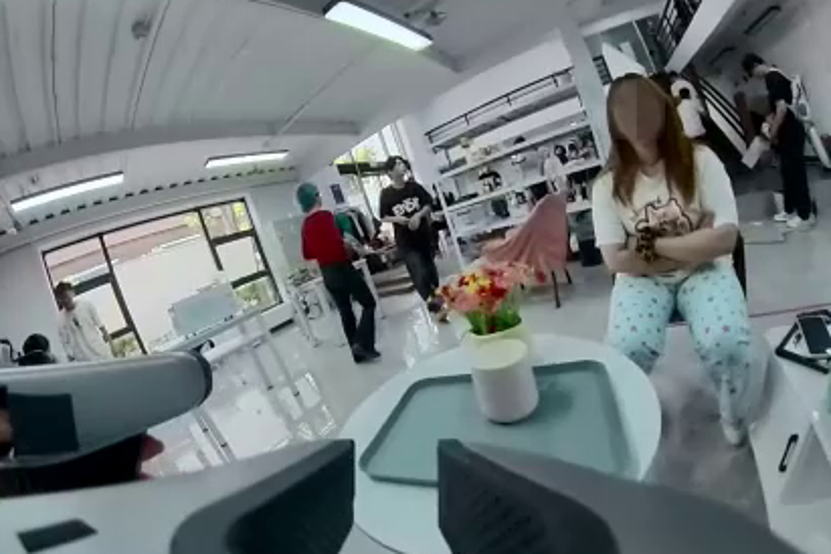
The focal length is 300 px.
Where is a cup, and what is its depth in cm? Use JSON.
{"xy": [506, 381], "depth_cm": 36.5}
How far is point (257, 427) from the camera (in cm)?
209.6
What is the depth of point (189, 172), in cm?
386.3
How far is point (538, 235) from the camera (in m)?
2.133
